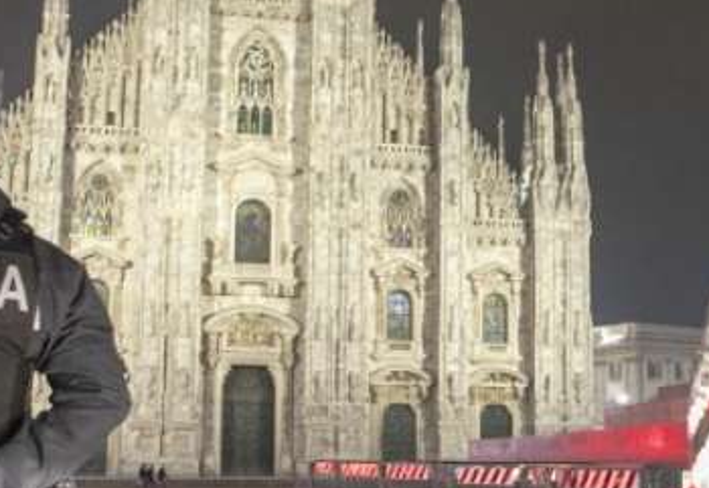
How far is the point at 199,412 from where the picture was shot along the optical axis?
118 feet

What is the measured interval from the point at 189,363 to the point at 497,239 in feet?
30.5

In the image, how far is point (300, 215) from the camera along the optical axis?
3701 cm

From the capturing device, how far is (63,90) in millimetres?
36359

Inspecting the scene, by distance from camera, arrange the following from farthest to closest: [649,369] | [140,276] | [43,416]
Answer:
[649,369] > [140,276] > [43,416]

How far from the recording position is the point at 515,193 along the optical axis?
38.5 meters

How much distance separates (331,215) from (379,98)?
4081 millimetres

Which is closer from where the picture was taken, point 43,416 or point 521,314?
point 43,416

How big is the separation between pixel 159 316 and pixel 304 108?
712cm

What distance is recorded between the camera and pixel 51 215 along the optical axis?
35.6 metres

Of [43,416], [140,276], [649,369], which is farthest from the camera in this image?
[649,369]

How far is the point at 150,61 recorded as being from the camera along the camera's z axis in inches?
1431

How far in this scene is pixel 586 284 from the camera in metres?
37.6

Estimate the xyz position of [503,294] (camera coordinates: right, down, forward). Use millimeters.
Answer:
(4302, 1466, 37865)

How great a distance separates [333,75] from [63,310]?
113 feet

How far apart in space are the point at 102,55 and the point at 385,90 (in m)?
8.01

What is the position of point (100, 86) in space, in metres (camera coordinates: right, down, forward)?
(-7.00, -4.41, 37.39)

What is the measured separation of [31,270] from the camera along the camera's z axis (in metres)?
2.89

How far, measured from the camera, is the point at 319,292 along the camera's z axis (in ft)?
120

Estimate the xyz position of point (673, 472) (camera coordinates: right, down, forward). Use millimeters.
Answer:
(2444, 1760, 9970)

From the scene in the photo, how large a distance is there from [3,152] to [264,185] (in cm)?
704

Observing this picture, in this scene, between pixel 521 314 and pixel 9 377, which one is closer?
pixel 9 377

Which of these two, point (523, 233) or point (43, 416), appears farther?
point (523, 233)
